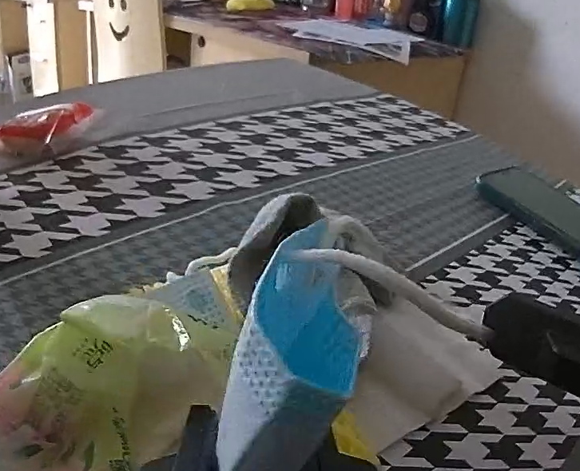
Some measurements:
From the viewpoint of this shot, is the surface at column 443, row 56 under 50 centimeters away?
no
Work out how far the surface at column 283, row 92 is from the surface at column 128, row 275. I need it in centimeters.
34 centimeters
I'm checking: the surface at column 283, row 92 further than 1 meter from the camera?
no
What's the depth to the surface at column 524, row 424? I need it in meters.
0.18 meters
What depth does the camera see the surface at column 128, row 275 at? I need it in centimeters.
23 centimeters
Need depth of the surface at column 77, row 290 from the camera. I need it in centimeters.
22 centimeters
